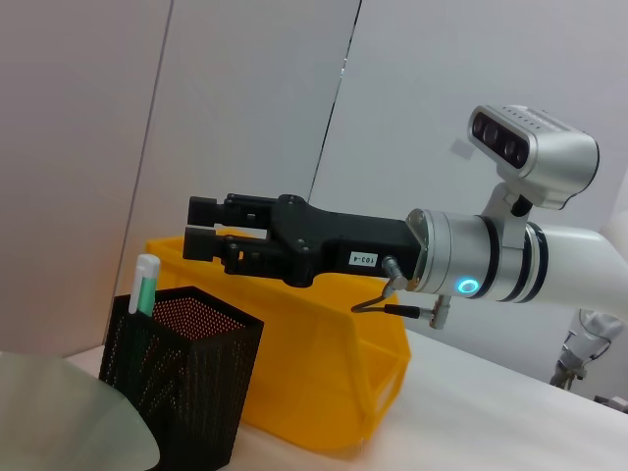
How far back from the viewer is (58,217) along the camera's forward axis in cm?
46.0

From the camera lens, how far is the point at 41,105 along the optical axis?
1.363ft

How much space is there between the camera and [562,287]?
41.3 cm

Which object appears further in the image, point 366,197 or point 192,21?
point 366,197

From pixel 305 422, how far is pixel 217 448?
8.1 centimetres

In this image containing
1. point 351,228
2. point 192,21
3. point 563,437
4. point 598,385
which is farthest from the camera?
point 598,385

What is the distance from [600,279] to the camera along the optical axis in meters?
0.415

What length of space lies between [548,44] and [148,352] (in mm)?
663

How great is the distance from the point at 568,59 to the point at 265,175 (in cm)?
41.6

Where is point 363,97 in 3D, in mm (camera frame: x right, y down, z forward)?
(81, -203, 864)

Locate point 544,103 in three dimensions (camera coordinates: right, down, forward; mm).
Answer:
(309, -176, 787)

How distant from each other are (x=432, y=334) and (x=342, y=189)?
0.814ft

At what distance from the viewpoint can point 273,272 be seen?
37.9 centimetres

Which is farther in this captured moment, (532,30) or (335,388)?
(532,30)

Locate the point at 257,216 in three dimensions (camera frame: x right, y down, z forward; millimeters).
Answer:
(-34, -15, 411)

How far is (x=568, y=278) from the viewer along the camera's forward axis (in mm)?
410

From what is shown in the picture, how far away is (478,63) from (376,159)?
0.612ft

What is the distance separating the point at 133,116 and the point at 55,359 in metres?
0.211

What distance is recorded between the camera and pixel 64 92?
429 millimetres

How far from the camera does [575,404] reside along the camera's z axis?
72.3 cm

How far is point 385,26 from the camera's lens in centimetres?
84.3

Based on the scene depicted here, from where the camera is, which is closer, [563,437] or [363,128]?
[563,437]

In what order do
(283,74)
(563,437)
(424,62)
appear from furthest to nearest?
1. (424,62)
2. (283,74)
3. (563,437)
